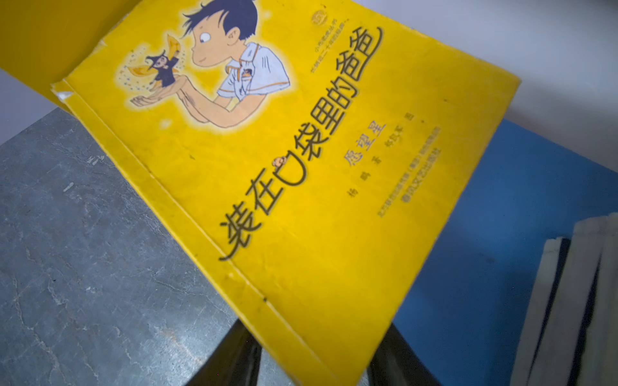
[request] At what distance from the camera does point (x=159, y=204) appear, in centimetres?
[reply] Roughly 8.7 centimetres.
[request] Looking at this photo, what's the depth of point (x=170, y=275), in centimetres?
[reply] It's roughly 28.5 centimetres from the lens.
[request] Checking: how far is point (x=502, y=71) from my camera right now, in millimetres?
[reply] Looks like 92 millimetres.
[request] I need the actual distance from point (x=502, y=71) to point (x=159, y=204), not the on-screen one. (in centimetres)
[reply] About 15.2 centimetres apart.
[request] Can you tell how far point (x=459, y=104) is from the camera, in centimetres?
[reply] That's 8.9 centimetres.
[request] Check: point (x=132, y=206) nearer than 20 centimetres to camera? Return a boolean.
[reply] False
